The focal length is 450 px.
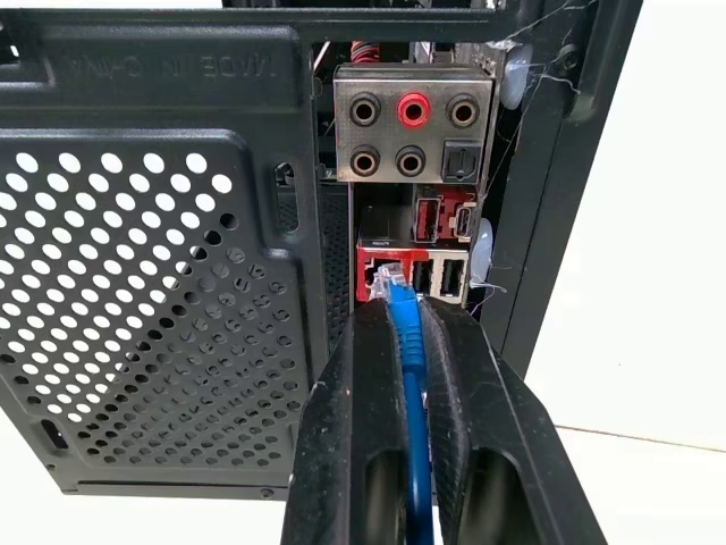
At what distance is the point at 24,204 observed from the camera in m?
0.116

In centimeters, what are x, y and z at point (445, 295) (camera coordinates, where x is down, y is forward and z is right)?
(0.7, 13.3, 2.6)

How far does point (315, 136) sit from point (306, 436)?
72mm

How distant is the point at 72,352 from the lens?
14.7cm

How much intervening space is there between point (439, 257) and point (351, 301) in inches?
1.26

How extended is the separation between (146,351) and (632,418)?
0.231 meters

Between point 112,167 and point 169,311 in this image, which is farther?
point 169,311

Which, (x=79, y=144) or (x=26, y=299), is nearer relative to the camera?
(x=79, y=144)

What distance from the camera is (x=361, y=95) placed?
102 mm

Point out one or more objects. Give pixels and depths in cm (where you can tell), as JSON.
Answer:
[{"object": "blue ethernet cable", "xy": [405, 329]}, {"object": "port", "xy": [373, 269], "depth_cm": 13.0}]

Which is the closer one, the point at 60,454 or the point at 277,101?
the point at 277,101

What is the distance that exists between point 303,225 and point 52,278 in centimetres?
7.7

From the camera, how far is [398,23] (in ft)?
0.308

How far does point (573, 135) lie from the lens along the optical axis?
10.8 cm

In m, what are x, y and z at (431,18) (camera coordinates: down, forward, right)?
(-0.053, 0.093, 0.015)

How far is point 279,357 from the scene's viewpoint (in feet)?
0.485

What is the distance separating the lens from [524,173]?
0.113 metres

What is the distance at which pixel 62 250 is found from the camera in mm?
125
